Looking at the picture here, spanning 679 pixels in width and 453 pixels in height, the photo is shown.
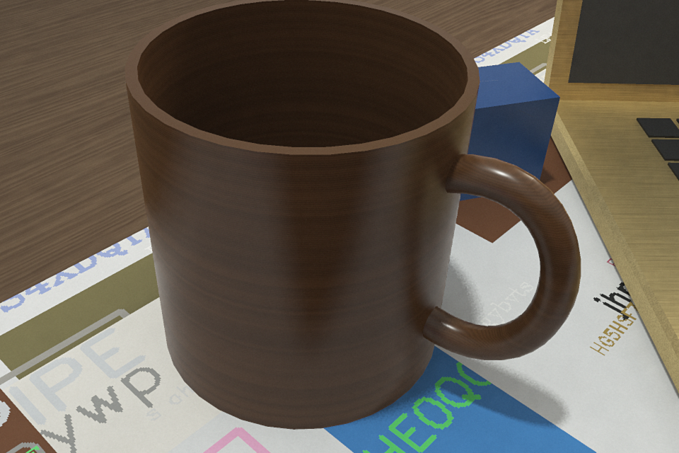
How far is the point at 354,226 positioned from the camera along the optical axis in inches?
6.64

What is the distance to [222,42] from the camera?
8.75 inches

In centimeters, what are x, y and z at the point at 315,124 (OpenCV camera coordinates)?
(-0.8, -3.5, 25.0)

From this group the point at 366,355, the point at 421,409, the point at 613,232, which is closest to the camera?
the point at 366,355

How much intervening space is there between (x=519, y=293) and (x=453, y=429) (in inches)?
2.63

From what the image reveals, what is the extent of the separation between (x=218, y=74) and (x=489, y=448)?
0.453ft

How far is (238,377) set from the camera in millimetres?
203

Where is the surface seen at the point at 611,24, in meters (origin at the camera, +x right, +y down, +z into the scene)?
(0.125, -0.093, 0.337)

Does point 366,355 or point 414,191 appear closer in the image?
point 414,191

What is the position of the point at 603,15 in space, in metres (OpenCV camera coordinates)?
(0.121, -0.097, 0.335)

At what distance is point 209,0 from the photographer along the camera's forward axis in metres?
2.486

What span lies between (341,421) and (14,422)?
0.094 metres

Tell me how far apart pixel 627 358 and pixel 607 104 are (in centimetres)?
15.6

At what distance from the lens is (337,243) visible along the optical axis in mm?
171

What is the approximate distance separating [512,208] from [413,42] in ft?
0.225

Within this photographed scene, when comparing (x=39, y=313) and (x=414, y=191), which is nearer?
(x=414, y=191)

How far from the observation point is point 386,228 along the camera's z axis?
17.3 centimetres

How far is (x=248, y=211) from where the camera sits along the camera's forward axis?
0.165m

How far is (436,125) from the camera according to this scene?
0.166 meters

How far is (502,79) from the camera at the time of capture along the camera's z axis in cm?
29.8

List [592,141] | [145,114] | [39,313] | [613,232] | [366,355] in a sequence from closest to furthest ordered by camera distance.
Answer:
[145,114] < [366,355] < [39,313] < [613,232] < [592,141]

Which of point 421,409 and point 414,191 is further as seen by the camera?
point 421,409

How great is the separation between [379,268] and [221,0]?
2.472 metres
